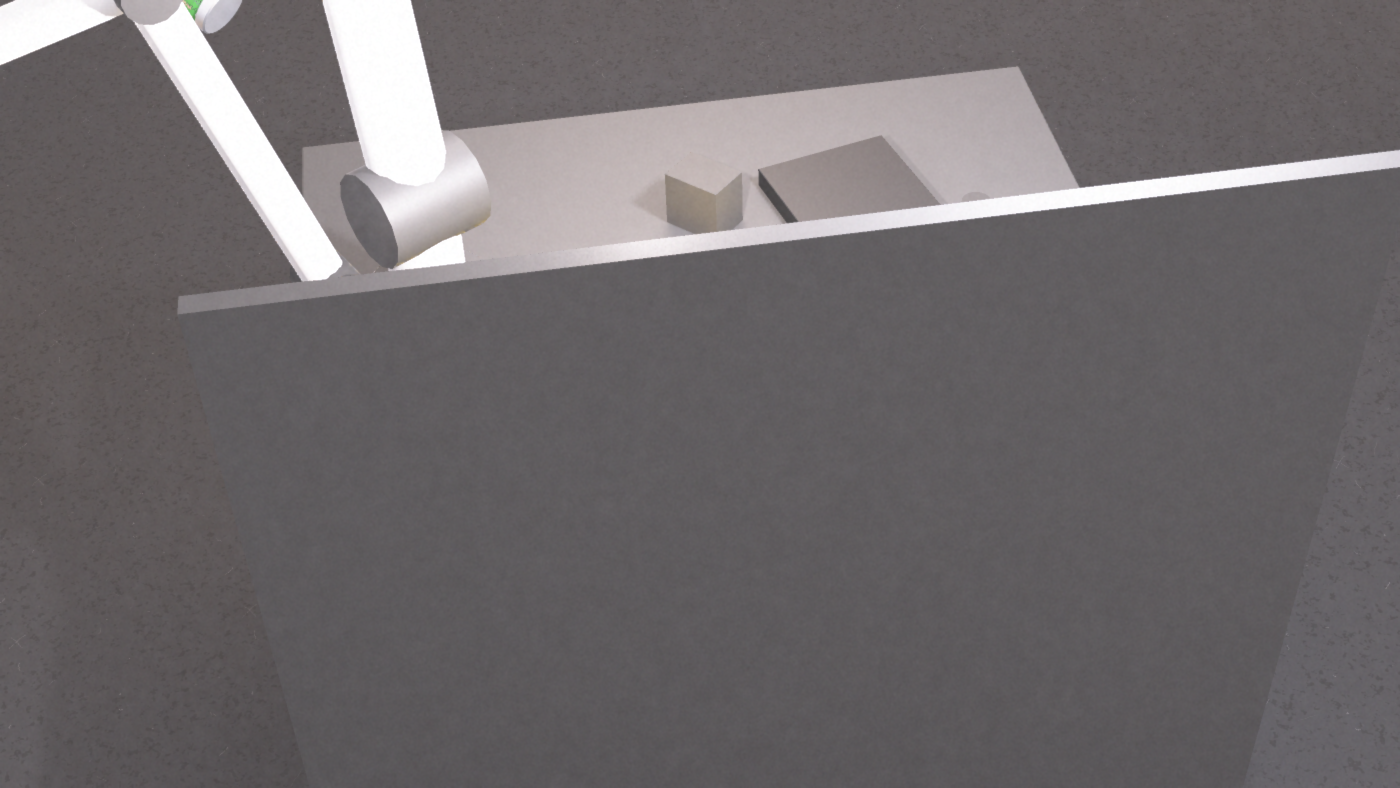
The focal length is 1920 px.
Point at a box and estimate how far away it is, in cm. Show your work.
Pixel: (703, 195)
Opposite edges: (666, 194), (741, 191)
Size in the image = sqrt((741 - 666)^2 + (194 - 191)^2) = 75 px
Real size: about 8.5 cm
Depth = focal length * real size / size in the image = 1920 * 8.5 / 75 = 217.6 cm
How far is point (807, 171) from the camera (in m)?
2.219
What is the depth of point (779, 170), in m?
2.222
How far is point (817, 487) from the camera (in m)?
1.571
